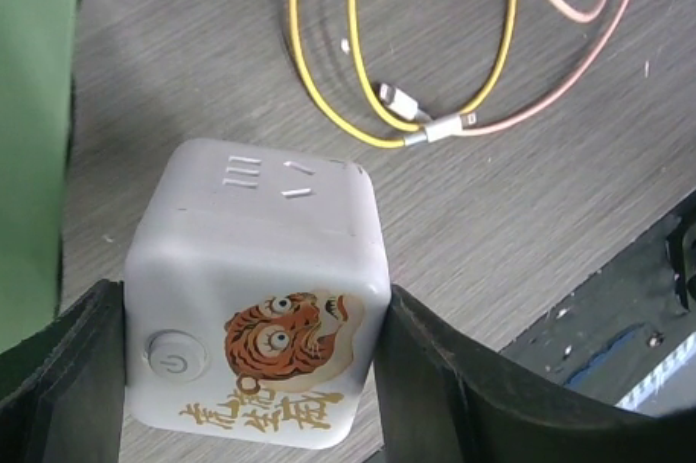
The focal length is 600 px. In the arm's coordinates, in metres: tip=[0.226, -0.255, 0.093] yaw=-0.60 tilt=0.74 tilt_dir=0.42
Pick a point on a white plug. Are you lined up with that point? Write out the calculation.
White plug: at (259, 250)
Going straight down, the gripper lands at: (253, 295)
Error right in the image ≈ -0.008 m
Error up in the image ≈ 0.019 m
Image right, in the arm's axes = (cos(yaw), sin(yaw)) = (cos(-0.60), sin(-0.60)) = (0.825, -0.565)
Image up, in the arm's axes = (-sin(yaw), cos(yaw)) = (0.565, 0.825)
Move = error right * image right + error up * image up = -0.008 * (0.825, -0.565) + 0.019 * (0.565, 0.825) = (0.004, 0.020) m
Target = tip + move = (0.226, -0.255) + (0.004, 0.020) = (0.230, -0.235) m
Length of the move = sqrt(0.004^2 + 0.020^2) = 0.02040 m
Lined up (within 0.02 m)? 0.02040 >= 0.02, so no
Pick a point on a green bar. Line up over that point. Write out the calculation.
Green bar: at (6, 83)
Going straight down, the gripper lands at: (253, 295)
Error right in the image ≈ -0.051 m
Error up in the image ≈ 0.051 m
Image right, in the arm's axes = (cos(yaw), sin(yaw)) = (cos(-0.60), sin(-0.60)) = (0.825, -0.565)
Image up, in the arm's axes = (-sin(yaw), cos(yaw)) = (0.565, 0.825)
Move = error right * image right + error up * image up = -0.051 * (0.825, -0.565) + 0.051 * (0.565, 0.825) = (-0.013, 0.071) m
Target = tip + move = (0.226, -0.255) + (-0.013, 0.071) = (0.213, -0.184) m
Length of the move = sqrt((-0.013)^2 + 0.071^2) = 0.072 m
Lined up before the move (within 0.02 m)? 0.072 >= 0.02, so no
